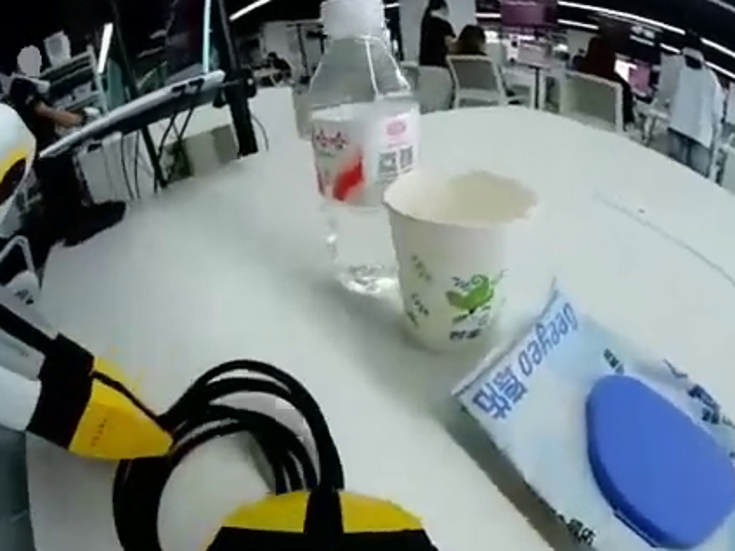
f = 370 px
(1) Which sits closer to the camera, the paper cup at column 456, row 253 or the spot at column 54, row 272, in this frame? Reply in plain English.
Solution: The nearer to the camera, of the paper cup at column 456, row 253 and the spot at column 54, row 272, is the paper cup at column 456, row 253.
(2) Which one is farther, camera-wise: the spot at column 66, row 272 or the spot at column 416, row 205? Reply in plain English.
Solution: Between the spot at column 66, row 272 and the spot at column 416, row 205, the object deeper in the scene is the spot at column 66, row 272.
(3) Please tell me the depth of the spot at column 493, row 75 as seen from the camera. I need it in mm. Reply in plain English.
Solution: Relative to the camera, the spot at column 493, row 75 sits at a depth of 2265 mm.
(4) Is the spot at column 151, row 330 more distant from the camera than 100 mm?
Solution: Yes
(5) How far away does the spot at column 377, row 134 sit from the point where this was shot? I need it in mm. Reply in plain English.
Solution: The spot at column 377, row 134 lies at roughly 174 mm from the camera.
